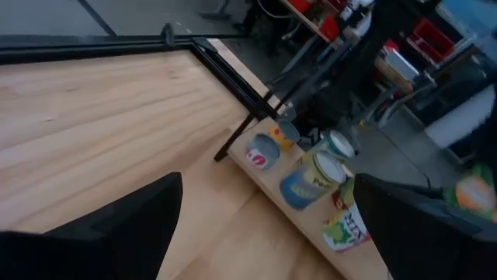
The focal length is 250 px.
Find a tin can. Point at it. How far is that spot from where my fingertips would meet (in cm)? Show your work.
Where the fingertips would meet: pixel (273, 186), depth: about 11.0 cm
Tin can: pixel (283, 132), depth: about 54.4 cm
Ahead = object depth - fingertip depth = 54.4 - 11.0 = 43.4 cm
Right of the fingertips: about 6.3 cm
Down from the fingertips: about -4.0 cm
Straight-line distance = sqrt(ahead^2 + right^2 + down^2) = sqrt(43.4^2 + 6.3^2 + (-4.0)^2) = 44.0 cm
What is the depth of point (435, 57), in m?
3.111
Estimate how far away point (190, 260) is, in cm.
34.1
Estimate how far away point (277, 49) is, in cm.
350.9
